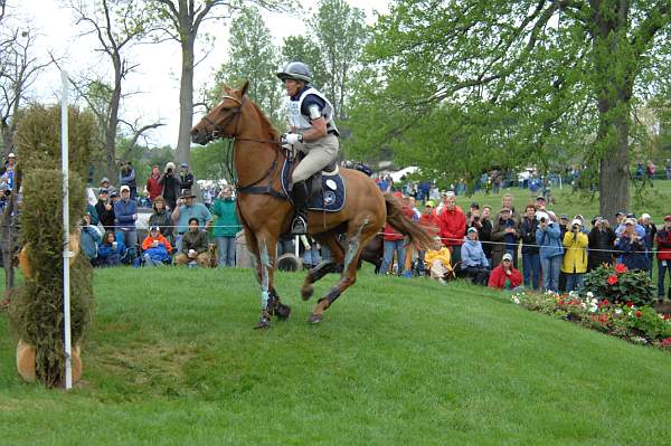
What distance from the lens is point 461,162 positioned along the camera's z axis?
26.2 meters

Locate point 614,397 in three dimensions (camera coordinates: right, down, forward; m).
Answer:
(3.43, 2.14, 10.25)

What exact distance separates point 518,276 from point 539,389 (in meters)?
10.1

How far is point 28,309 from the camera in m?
8.26

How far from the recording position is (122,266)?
17891 millimetres

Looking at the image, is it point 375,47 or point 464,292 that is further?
point 375,47

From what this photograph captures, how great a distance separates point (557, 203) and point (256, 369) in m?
34.5

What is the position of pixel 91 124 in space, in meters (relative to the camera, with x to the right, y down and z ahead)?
(-2.60, -1.05, 8.88)

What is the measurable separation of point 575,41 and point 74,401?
20336 millimetres

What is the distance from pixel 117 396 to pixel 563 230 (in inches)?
604

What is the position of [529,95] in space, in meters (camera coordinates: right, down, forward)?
(5.91, -3.88, 25.39)

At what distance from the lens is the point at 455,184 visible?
1080 inches

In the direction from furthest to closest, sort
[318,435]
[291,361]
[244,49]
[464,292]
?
[244,49] > [464,292] > [291,361] > [318,435]

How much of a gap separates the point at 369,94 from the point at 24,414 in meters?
22.1

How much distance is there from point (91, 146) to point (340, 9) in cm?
5853

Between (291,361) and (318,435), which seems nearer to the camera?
(318,435)

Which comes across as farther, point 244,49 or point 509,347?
point 244,49

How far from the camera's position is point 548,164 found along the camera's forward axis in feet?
84.7

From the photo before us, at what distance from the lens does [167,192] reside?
2130cm

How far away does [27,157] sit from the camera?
8.53 meters

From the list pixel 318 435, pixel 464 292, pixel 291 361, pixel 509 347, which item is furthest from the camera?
pixel 464 292

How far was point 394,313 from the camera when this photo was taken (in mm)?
12758

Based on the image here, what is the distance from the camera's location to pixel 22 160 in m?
8.55
